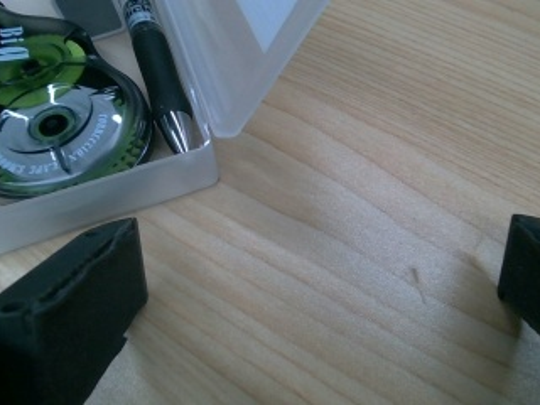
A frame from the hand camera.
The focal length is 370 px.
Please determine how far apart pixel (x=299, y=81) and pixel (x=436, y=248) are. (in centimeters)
7.3
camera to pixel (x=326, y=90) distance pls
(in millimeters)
128
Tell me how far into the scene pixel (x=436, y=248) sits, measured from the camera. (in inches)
3.9
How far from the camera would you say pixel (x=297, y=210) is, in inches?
4.2
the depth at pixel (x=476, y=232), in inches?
4.0
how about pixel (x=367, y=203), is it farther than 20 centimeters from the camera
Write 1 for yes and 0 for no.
0
